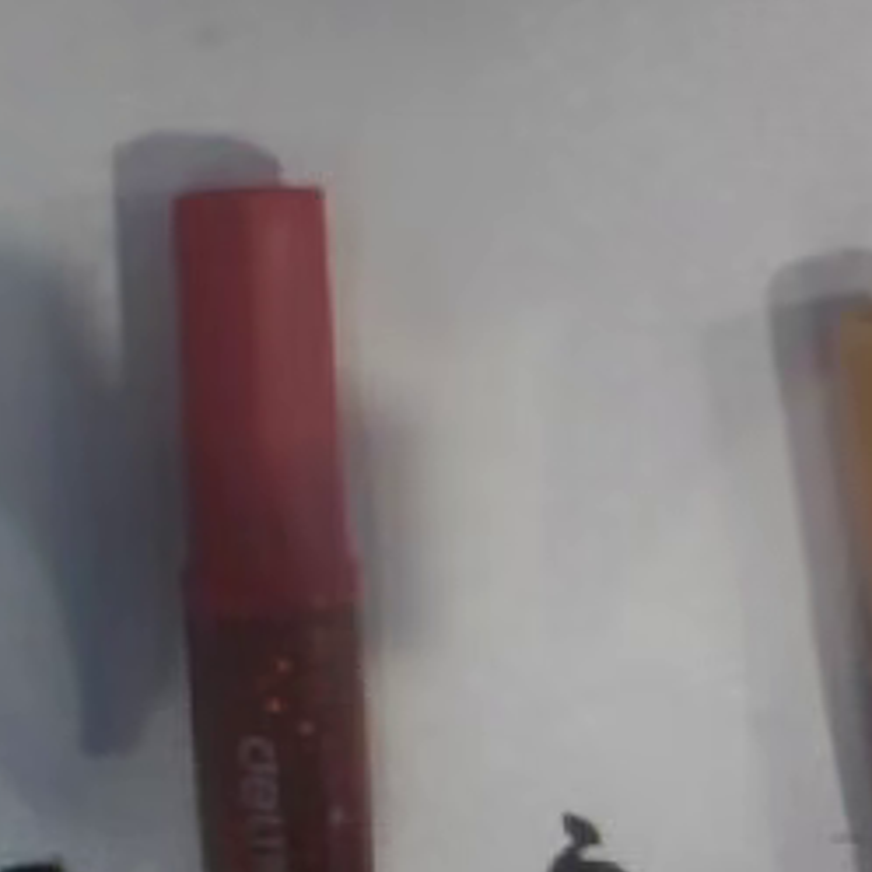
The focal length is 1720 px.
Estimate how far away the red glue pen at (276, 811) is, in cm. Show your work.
True size ≈ 1.3 cm
Edge pixels: (201, 816), (365, 807)
Size in the image = √((365 − 201)² + (816 − 807)²) = 164 px
Depth = focal length × true size ÷ size in the image = 1720 × 1.3 ÷ 164 = 13.6 cm
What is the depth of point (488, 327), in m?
0.141
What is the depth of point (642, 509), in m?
0.147
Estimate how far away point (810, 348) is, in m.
0.147
